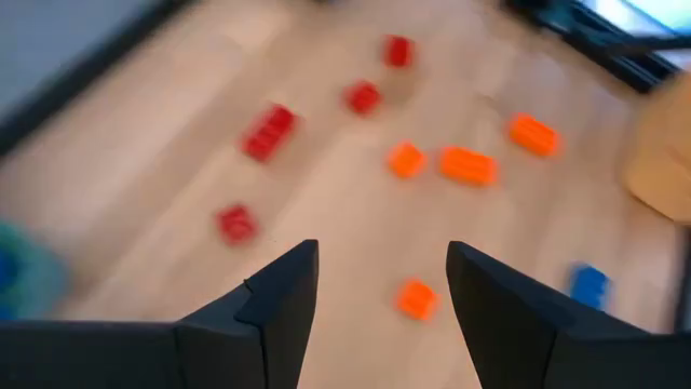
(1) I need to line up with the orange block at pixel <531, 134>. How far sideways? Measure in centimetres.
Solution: Around 23.2 centimetres right.
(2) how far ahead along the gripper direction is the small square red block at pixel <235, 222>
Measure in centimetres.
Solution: 21.4 centimetres forward.
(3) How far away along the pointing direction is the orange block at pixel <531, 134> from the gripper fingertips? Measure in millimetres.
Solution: 368 millimetres ahead.
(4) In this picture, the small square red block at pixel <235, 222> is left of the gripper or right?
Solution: Left, judging by the image.
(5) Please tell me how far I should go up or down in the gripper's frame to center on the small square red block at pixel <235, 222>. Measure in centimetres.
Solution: You'd move 8.2 centimetres down.
